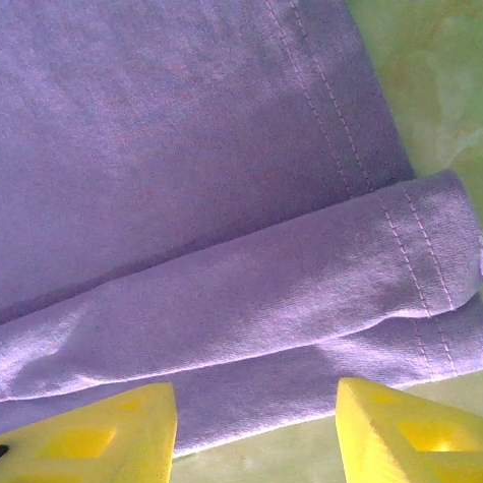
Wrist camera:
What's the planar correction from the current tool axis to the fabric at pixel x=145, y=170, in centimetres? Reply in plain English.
The sideways and vertical offset from the gripper's axis to the fabric at pixel x=145, y=170 is 3.8 centimetres to the left and 3.8 centimetres up.

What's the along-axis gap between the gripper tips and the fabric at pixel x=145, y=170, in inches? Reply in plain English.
Ignoring sideways offset, the fabric at pixel x=145, y=170 is ahead of the fingertips along the tool axis by 2.6 inches.

